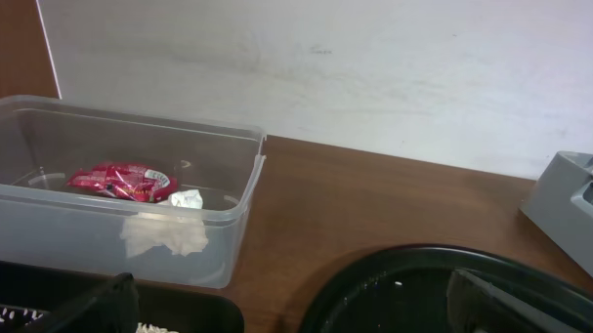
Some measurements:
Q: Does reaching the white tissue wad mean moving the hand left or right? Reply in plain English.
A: The answer is left.
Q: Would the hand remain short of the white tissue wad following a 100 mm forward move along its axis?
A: yes
